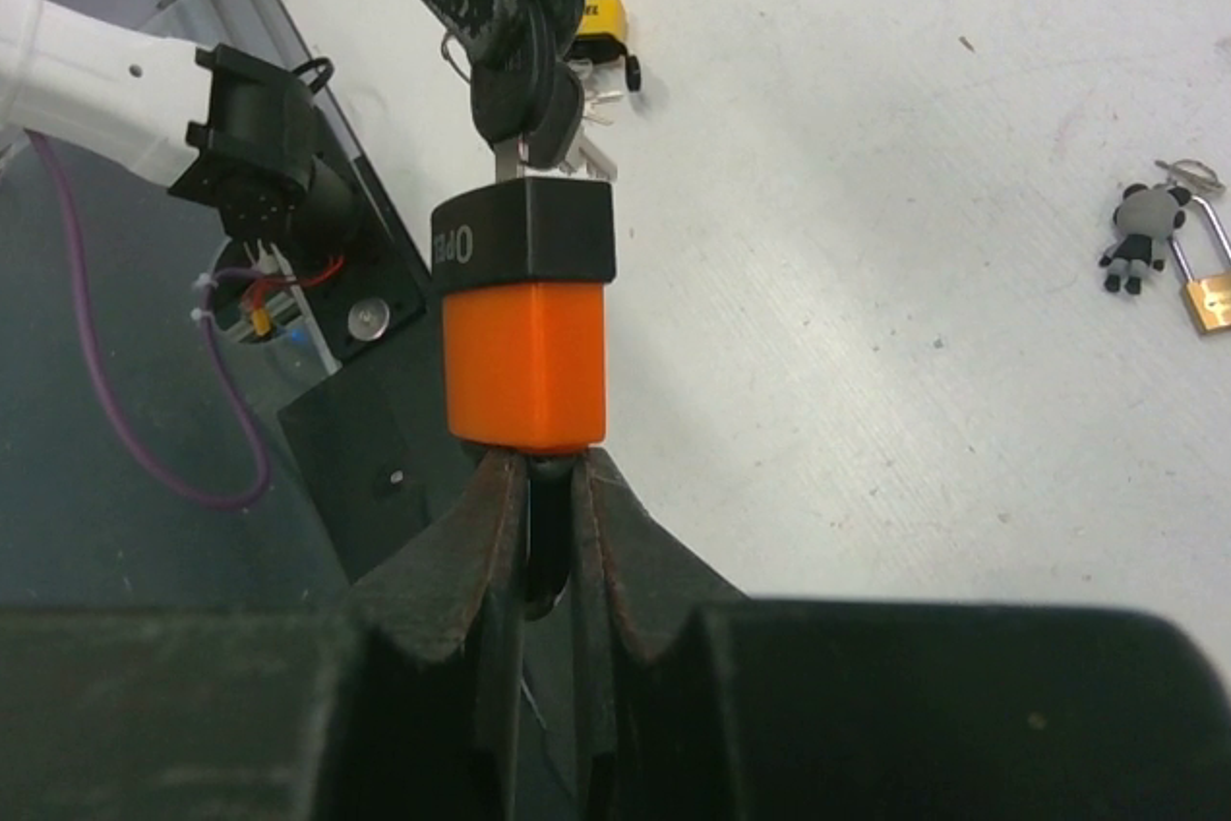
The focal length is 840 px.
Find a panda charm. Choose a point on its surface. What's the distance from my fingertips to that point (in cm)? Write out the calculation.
Where the fingertips would meet: pixel (548, 458), depth: about 14.9 cm
Panda charm: pixel (1148, 215), depth: about 41.5 cm
Ahead = object depth - fingertip depth = 41.5 - 14.9 = 26.6 cm
Right of the fingertips: about 29.4 cm
Down from the fingertips: about -8.8 cm
Total distance = sqrt(ahead^2 + right^2 + down^2) = sqrt(26.6^2 + 29.4^2 + (-8.8)^2) = 40.6 cm
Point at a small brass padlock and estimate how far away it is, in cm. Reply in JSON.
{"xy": [1230, 303], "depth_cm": 40.0}
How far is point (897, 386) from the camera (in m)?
0.45
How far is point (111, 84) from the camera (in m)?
0.41
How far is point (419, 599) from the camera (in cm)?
7.9
